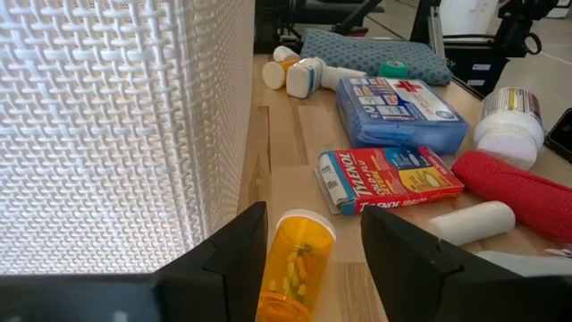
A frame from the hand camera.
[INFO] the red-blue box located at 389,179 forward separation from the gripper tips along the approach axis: 19.6 centimetres
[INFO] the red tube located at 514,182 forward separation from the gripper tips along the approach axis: 17.7 centimetres
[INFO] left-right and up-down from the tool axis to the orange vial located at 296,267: 0.5 centimetres to the left, 9.1 centimetres down
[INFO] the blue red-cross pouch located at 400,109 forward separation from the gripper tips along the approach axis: 31.5 centimetres
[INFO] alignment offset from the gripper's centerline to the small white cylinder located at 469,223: 15.6 centimetres to the right, 8.6 centimetres down
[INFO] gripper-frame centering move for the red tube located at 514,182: 22.4 centimetres to the right, 6.5 centimetres down
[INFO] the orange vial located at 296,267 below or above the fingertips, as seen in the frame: below
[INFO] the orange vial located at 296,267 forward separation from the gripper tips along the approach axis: 7.9 centimetres
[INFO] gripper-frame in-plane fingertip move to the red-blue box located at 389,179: 10.0 centimetres to the right, 6.9 centimetres down
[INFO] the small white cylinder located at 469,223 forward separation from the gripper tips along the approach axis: 13.4 centimetres
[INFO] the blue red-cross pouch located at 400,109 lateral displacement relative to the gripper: 14.8 centimetres to the right
